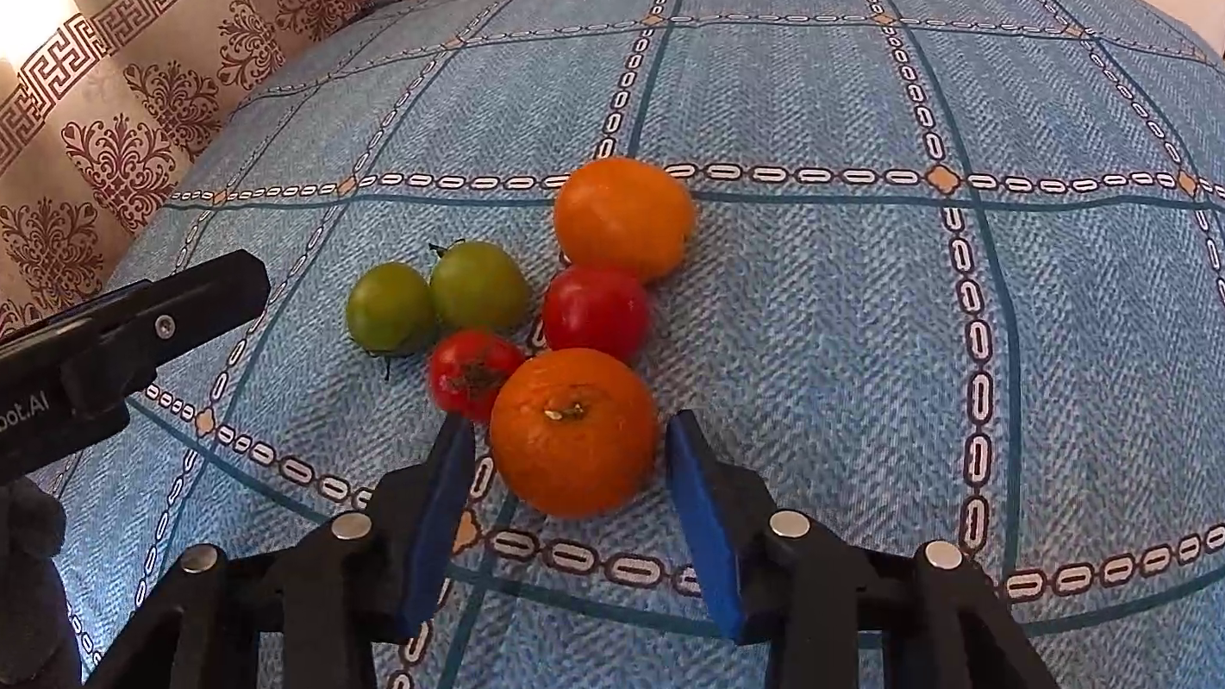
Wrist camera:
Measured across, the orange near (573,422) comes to 0.036 m.
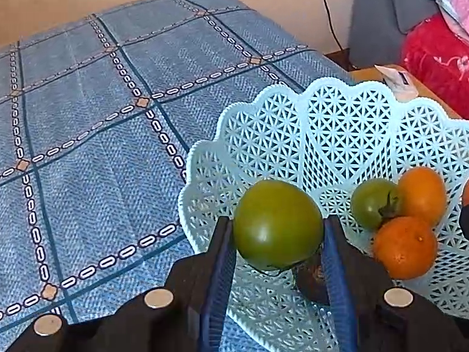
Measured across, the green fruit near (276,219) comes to 0.028 m.
